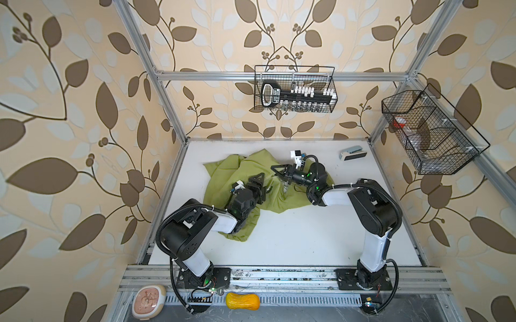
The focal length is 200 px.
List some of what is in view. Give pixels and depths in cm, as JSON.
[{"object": "aluminium base rail", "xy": [167, 277], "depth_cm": 76.8}]
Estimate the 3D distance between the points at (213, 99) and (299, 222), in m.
0.76
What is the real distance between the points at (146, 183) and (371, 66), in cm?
116.7
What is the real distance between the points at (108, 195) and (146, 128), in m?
0.35
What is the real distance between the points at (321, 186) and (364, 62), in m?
0.61
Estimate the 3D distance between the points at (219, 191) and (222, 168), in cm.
15.3
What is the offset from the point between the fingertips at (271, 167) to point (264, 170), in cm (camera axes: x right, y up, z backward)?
-3.0, -1.4, -1.6
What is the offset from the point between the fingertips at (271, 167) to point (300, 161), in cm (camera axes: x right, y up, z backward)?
12.4, 2.7, -0.3
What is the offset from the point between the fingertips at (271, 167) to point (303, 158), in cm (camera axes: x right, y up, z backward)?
13.7, 3.8, 0.4
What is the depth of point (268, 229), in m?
0.89
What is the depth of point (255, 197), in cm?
79.7
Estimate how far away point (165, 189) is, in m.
1.07
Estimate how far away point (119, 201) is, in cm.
74.9
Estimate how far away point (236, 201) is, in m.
0.69
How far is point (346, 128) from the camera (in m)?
1.20
